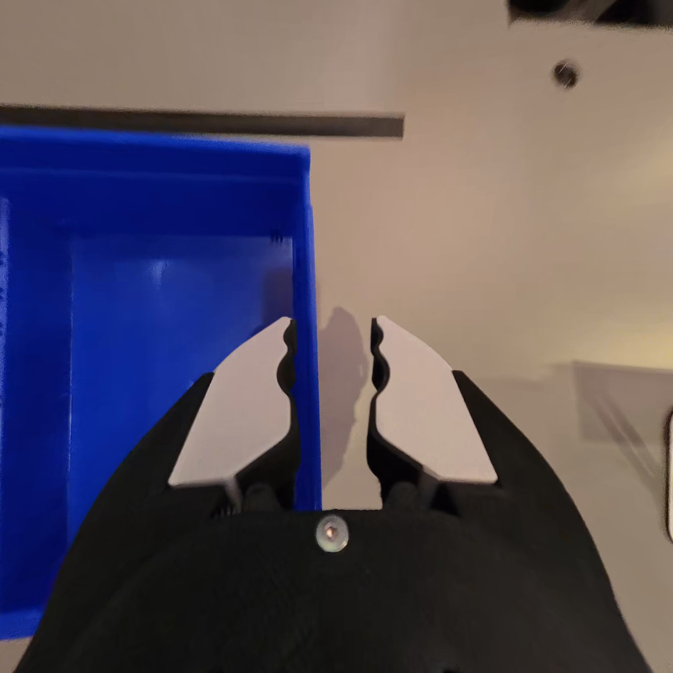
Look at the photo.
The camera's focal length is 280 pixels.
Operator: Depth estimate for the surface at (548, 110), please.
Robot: 333 mm
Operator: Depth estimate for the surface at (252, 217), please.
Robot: 225 mm
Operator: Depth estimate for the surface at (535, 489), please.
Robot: 61 mm
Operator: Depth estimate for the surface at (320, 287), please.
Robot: 263 mm
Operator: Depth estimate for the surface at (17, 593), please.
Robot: 189 mm
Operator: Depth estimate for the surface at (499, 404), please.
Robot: 277 mm
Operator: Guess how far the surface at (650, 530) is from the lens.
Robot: 321 mm
